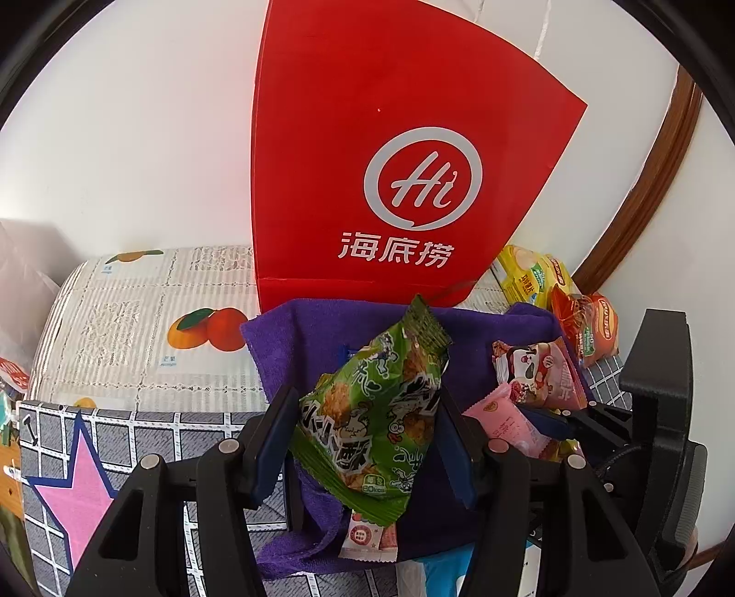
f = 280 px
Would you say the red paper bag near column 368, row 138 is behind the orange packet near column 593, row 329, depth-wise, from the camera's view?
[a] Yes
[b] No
[b]
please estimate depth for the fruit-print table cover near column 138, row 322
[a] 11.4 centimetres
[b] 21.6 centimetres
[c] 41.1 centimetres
[b]
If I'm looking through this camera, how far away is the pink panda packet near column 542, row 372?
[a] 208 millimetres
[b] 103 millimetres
[a]
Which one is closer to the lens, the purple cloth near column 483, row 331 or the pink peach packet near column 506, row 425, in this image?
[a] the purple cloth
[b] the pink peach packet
[b]
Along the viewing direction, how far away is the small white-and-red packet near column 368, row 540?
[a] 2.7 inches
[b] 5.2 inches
[b]
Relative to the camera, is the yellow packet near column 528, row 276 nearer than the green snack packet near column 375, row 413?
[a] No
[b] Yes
[a]
